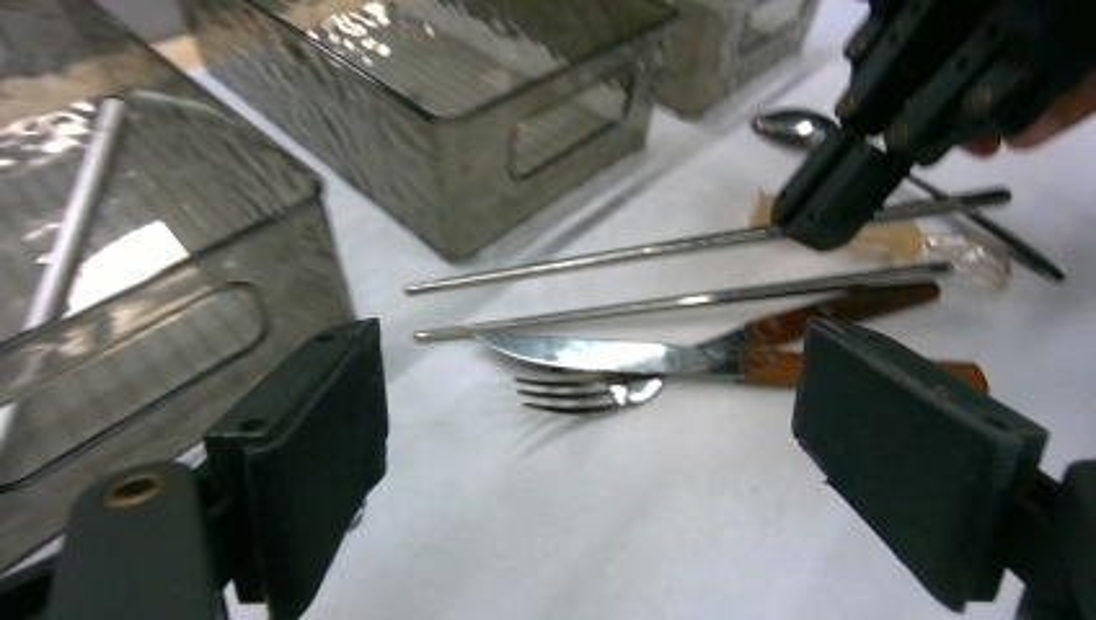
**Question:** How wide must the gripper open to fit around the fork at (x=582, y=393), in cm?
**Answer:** 1.7

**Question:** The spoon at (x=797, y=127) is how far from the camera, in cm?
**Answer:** 34.0

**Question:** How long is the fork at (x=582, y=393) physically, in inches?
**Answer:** 2.1

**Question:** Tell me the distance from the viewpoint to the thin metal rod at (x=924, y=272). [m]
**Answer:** 0.255

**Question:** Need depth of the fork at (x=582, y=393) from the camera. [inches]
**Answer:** 8.6

